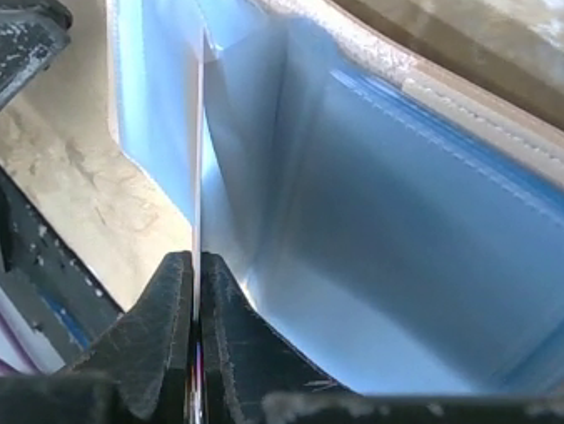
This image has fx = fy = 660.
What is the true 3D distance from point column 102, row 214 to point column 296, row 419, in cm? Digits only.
24.6

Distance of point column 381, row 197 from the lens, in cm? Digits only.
13.8

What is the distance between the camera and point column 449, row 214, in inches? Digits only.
5.0

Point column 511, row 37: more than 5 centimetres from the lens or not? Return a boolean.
true

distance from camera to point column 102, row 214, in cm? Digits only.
26.7

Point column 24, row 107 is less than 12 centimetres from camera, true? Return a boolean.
false

